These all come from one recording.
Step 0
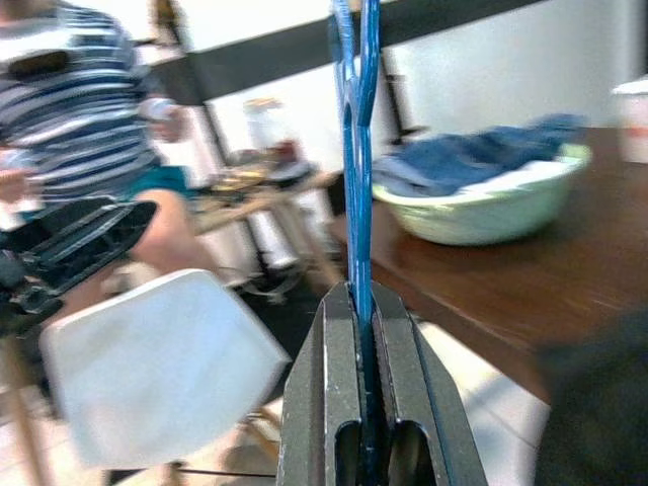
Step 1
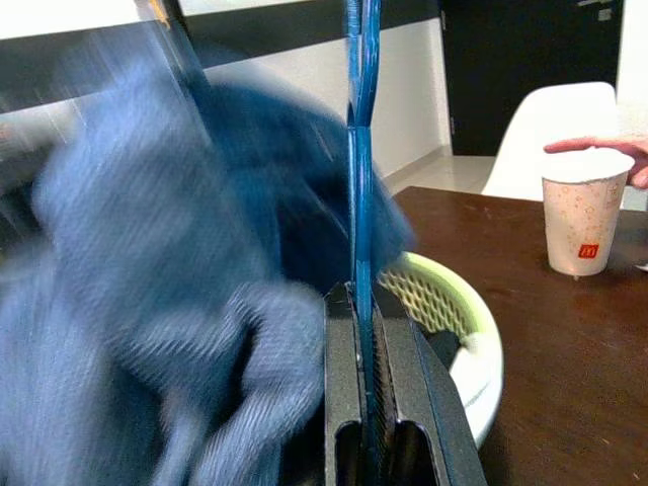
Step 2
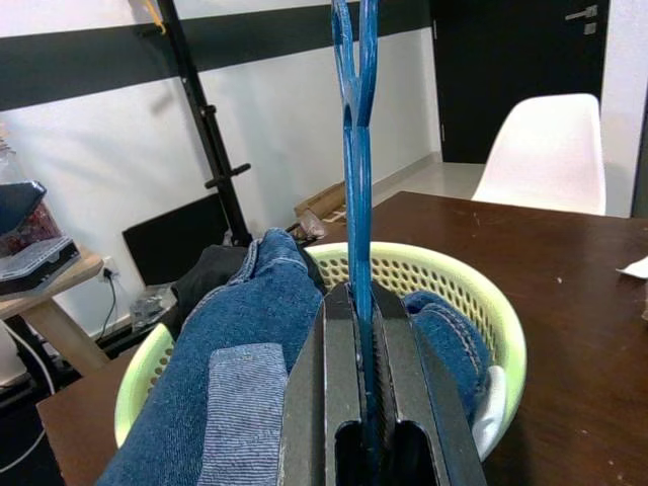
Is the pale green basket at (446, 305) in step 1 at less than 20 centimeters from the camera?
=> nope
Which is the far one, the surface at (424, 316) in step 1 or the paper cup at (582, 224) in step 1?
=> the paper cup at (582, 224) in step 1
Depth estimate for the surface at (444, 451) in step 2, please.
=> 6 centimeters
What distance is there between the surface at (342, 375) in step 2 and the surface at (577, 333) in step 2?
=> 40 centimeters
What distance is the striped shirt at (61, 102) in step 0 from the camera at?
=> 111 centimeters
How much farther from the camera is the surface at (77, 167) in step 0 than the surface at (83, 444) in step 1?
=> 105 centimeters
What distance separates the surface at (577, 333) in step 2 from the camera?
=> 39 centimeters
